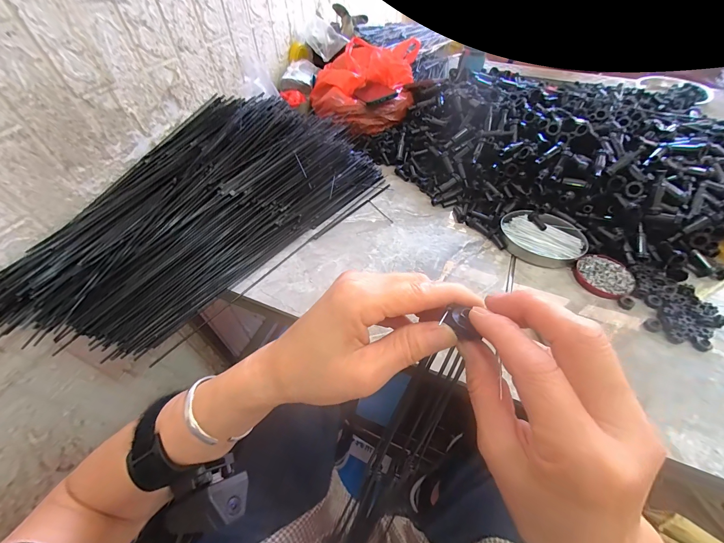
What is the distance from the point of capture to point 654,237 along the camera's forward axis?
49.9 cm

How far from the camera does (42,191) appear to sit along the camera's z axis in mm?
452

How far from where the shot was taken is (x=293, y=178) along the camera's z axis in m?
0.56

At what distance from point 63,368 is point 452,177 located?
2.666ft

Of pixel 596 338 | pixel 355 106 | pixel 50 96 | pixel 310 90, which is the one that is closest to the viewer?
pixel 596 338

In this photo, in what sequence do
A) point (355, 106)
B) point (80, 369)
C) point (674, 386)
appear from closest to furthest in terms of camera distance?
point (674, 386), point (80, 369), point (355, 106)

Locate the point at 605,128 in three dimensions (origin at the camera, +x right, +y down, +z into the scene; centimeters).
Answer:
(44.8, -26.3, 56.6)

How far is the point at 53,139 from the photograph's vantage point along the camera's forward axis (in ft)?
1.46

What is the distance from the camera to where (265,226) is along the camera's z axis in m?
0.52

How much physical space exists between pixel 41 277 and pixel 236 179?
0.31 meters

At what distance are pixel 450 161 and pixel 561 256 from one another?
28.0cm

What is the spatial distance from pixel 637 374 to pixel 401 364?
40.3 centimetres

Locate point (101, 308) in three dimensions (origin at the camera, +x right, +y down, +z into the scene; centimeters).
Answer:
(-35.7, 5.1, 42.0)

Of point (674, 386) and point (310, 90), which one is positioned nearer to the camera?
point (674, 386)

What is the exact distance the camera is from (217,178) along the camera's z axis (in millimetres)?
547

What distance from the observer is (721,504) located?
42.4 centimetres

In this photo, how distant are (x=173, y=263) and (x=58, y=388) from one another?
361 mm

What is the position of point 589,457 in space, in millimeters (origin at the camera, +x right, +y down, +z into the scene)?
(87, 71, 117)

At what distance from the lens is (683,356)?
0.41m

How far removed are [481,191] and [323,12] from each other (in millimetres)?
768

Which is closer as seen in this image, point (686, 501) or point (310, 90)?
point (686, 501)

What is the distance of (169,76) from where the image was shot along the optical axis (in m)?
0.56
